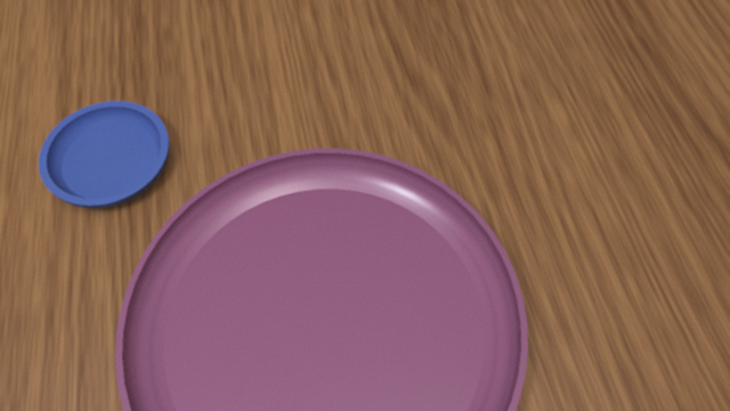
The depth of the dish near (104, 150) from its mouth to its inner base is 0.3 inches.
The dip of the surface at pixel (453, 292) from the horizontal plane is 0°.
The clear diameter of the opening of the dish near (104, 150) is 2.3 inches.
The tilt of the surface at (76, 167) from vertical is 90°.
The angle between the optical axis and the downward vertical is 30°.
